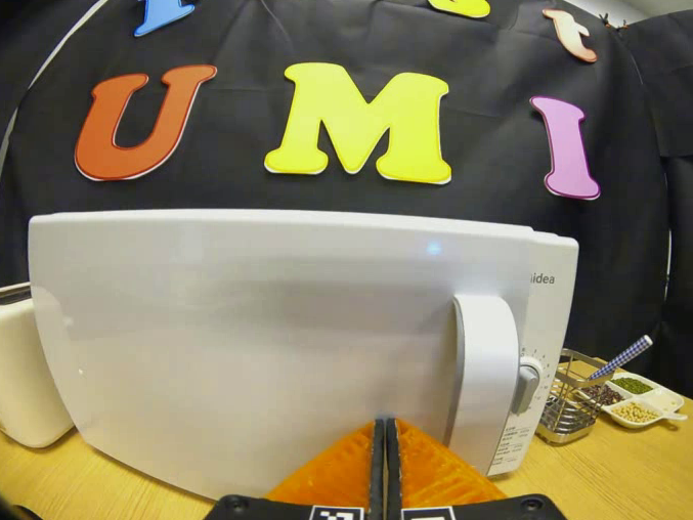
estimated depth of the handle located at (485,381)	121 millimeters
estimated depth of the microwave located at (256,333)	148 millimeters
estimated depth of the point at (532,185)	562 millimeters
estimated depth of the point at (177,257)	146 millimeters
estimated depth of the point at (357,418)	149 millimeters
estimated depth of the point at (458,250)	146 millimeters
